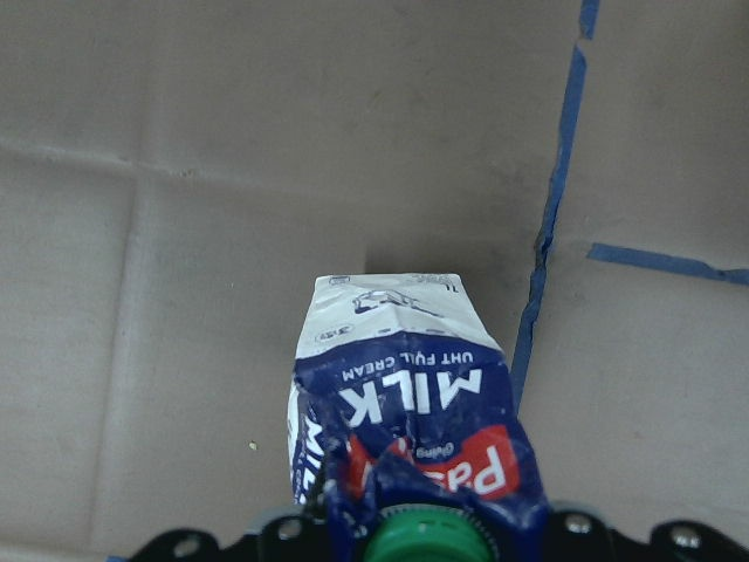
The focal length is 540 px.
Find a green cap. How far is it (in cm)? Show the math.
Location: (414, 535)
Edge pixels: (375, 534), (481, 534)
Size in pixels = 481 - 375 = 106 px
Real size ≈ 2.3 cm
Distance = focal length · real size / size in pixels = 540 · 2.3 / 106 = 11.7 cm
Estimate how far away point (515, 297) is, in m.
0.323
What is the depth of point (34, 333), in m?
0.315
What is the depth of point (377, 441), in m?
0.143
